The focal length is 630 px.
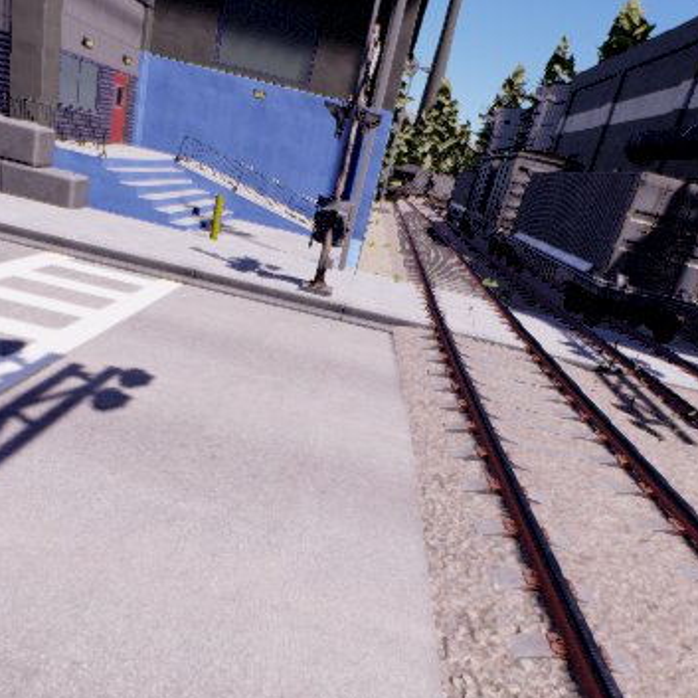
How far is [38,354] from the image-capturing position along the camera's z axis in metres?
7.89

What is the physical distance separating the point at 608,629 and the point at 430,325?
30.6 ft

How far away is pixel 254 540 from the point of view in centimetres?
514

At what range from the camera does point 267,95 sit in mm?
26840

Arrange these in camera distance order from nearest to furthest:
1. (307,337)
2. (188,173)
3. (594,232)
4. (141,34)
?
(307,337)
(594,232)
(188,173)
(141,34)

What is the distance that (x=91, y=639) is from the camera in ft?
12.2

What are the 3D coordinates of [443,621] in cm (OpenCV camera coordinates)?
(72, 209, 461)

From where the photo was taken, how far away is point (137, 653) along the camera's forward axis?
369 centimetres

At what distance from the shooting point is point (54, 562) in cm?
430

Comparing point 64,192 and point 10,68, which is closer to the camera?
point 64,192

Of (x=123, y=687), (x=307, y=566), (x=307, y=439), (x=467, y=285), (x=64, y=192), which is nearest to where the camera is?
(x=123, y=687)

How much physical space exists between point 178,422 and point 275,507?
1869mm

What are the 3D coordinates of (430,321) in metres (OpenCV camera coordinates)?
(1.77, -0.53, 14.27)

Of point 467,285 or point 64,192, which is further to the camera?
point 467,285

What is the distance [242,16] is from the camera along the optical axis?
86.2ft

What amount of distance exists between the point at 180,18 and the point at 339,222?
55.9ft

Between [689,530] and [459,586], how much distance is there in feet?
10.8

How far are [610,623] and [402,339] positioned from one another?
830cm

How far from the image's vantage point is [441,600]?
4850 millimetres

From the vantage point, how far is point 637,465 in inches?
326

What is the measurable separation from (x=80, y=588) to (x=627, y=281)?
15.7 meters

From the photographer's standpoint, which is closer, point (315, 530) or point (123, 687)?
point (123, 687)

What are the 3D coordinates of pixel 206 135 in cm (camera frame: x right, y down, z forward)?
(-596, -864, 2731)
